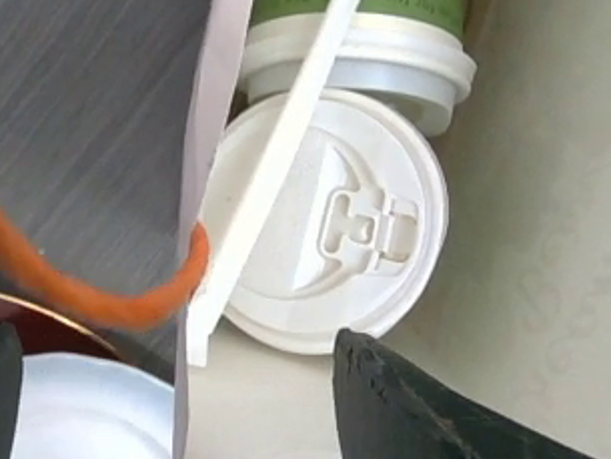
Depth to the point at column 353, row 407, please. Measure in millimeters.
133 mm.
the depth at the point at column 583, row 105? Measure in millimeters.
264 mm.
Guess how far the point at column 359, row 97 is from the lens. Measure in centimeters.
26.6 cm.
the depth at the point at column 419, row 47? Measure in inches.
10.8 in.
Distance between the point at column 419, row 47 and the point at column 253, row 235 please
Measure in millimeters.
87 mm.
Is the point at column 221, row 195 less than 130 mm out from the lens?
No.
